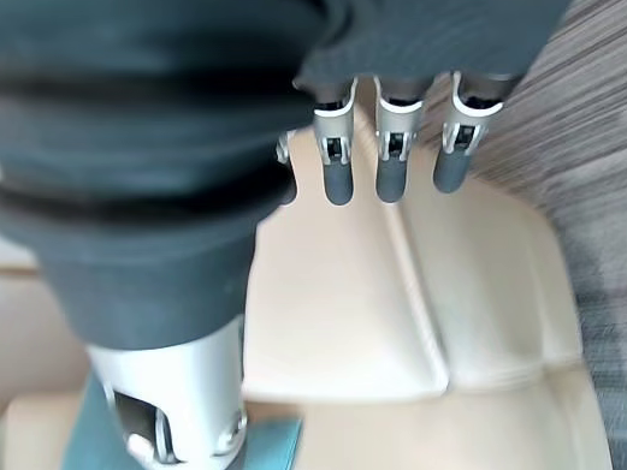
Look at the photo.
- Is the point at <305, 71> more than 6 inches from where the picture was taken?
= no
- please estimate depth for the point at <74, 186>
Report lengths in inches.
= 2.0
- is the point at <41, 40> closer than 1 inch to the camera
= no
